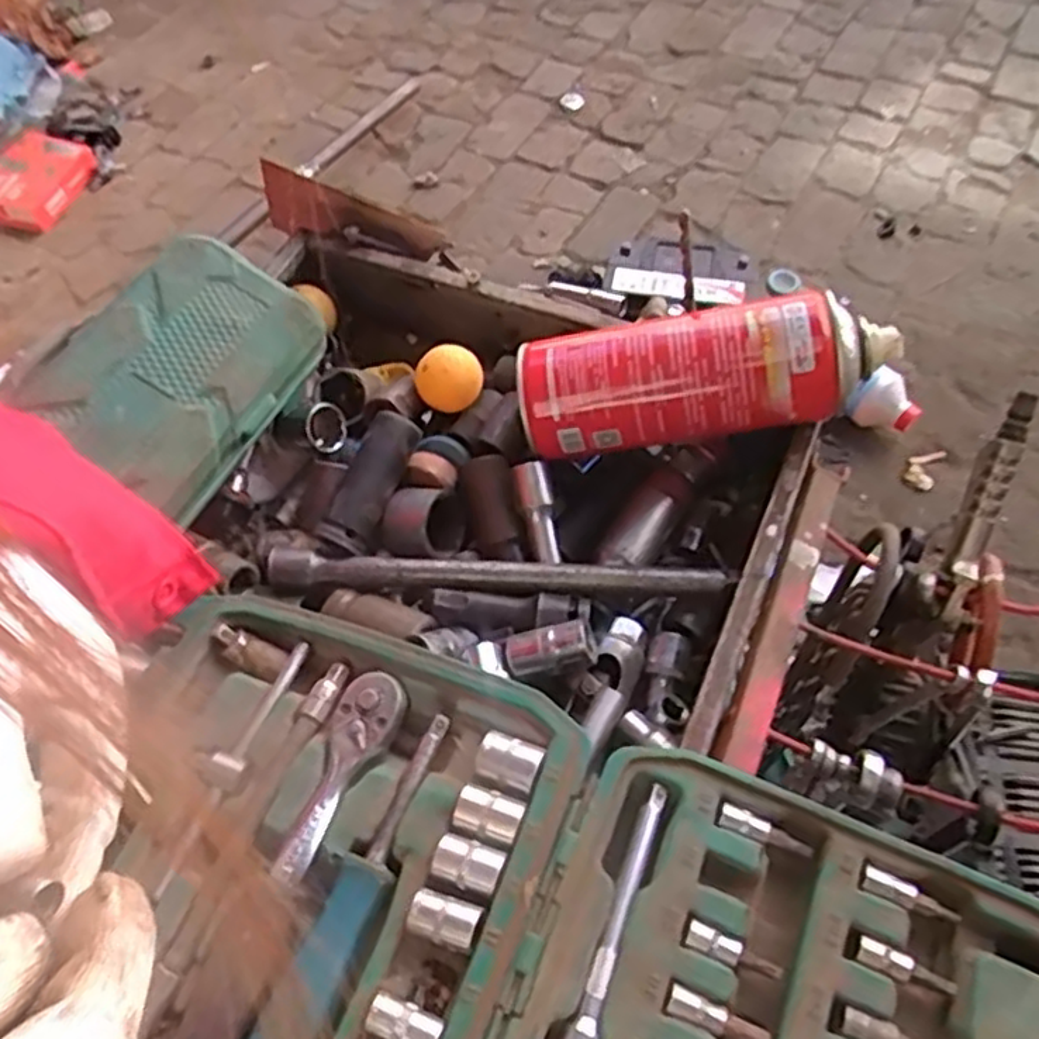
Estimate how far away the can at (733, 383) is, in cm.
43.6
